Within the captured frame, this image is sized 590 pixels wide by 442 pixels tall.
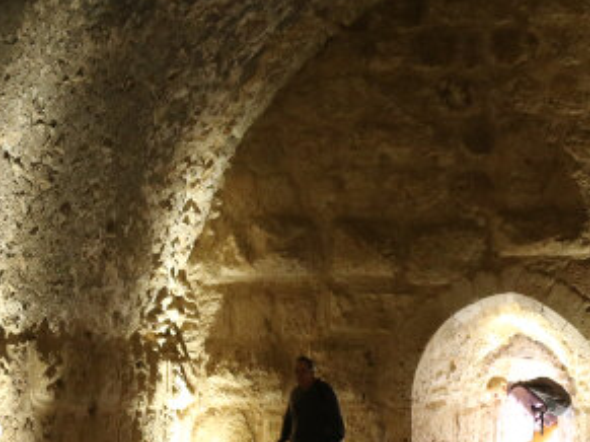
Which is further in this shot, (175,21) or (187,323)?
(187,323)

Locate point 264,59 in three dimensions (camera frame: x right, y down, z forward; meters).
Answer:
(-0.19, -0.98, 8.83)

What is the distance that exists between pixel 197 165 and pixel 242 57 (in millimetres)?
775

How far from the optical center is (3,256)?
687cm

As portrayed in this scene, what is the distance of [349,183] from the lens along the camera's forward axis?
9.18m

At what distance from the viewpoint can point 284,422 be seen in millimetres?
8624

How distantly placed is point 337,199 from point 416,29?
1169 millimetres

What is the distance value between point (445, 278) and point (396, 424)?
3.14ft

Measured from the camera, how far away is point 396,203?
359 inches

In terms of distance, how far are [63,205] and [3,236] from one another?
60 cm

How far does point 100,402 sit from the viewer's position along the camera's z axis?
318 inches

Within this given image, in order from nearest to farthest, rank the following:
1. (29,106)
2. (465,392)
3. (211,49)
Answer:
(29,106) → (211,49) → (465,392)

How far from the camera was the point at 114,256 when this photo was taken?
814cm

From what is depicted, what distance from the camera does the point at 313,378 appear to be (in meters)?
8.37

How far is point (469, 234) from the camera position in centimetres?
899

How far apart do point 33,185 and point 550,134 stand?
11.3 ft

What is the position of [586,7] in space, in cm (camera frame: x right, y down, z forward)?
(177, -130, 891)

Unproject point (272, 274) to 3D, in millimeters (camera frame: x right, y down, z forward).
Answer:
(-142, 342, 9245)

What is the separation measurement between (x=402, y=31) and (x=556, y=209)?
1466mm

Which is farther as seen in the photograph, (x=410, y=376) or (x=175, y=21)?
(x=410, y=376)

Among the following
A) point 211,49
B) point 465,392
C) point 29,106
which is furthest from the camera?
point 465,392

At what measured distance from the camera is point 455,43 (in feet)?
29.8

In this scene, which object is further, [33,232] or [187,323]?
[187,323]
